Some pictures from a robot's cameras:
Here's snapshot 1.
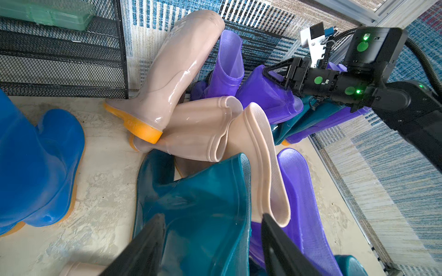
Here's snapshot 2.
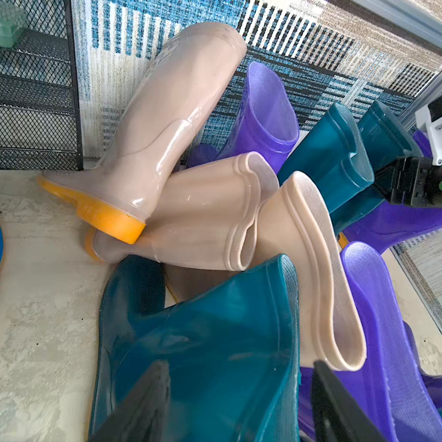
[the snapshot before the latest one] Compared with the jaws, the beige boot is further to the left in the image.
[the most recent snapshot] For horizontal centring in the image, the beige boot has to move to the right.
